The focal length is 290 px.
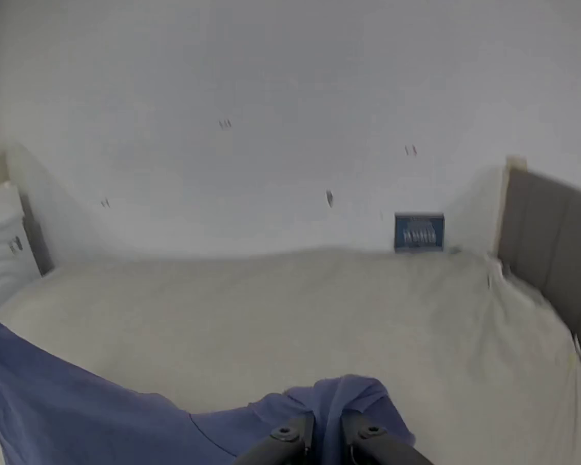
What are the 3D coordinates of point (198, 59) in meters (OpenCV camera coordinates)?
(-0.334, -0.619, 0.909)

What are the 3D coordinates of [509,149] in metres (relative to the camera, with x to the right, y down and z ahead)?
(0.726, -0.323, 0.793)

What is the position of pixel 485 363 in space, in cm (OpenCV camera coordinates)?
(34.2, 22.1, 39.7)

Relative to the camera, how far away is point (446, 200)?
2.967ft

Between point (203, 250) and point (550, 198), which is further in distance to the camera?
point (203, 250)

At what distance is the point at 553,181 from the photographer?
512 mm

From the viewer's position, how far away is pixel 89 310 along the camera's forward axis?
77.5 centimetres

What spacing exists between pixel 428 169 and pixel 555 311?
1.966 ft

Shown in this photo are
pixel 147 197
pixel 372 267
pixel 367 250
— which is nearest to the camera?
pixel 372 267

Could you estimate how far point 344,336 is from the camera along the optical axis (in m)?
0.547

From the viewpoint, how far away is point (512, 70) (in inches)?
27.65

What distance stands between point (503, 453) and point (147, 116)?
1.364 metres

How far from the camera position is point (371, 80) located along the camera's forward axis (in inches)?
32.97

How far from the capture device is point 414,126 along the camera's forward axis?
33.63 inches

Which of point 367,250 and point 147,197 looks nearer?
point 367,250

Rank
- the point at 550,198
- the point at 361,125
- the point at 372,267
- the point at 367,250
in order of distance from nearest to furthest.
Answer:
the point at 550,198
the point at 372,267
the point at 361,125
the point at 367,250

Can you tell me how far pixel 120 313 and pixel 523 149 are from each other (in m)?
1.387

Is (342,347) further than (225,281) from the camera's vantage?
No

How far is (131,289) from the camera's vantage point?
0.882 m

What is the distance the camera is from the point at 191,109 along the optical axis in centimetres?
97.4

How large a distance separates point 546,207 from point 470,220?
0.379 meters

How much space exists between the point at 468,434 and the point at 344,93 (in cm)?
93.7

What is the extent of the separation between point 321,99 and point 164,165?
24.28 inches
